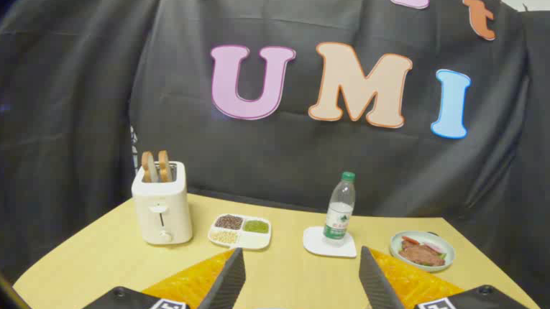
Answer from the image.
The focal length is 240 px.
distance from the spot at x=235, y=131 to the spot at x=351, y=48 (cm)? Roughly is fine.
Answer: approx 54 cm
Could you check which is nearer to the camera, the spot at x=313, y=249 or the spot at x=316, y=174?
Answer: I'd say the spot at x=313, y=249.
How far into the scene is the spot at x=354, y=77, counting from the camera (cm)? Roughly is fine.
Answer: Around 75 cm.
In this image, is the spot at x=235, y=131 over 100 cm away from the camera?
Answer: No.
At what distance from the camera does the spot at x=287, y=43 appear (cm)? Roughly is fine.
Answer: It's about 75 cm away.
Is the spot at x=351, y=48 less than 200 cm out from the lens?
Answer: Yes.
